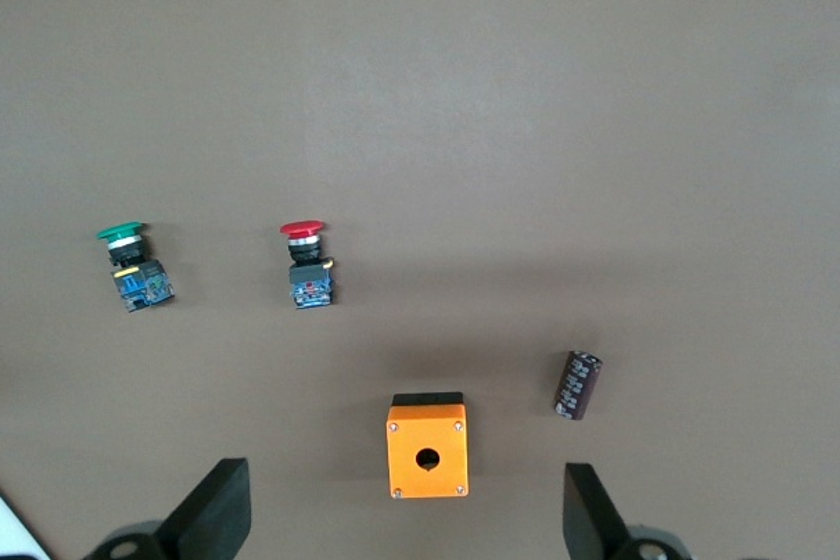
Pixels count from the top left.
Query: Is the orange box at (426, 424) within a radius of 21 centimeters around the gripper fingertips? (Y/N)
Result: N
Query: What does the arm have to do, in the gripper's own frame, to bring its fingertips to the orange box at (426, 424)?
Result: left by 0.5 centimeters, down by 10.7 centimeters, forward by 31.0 centimeters
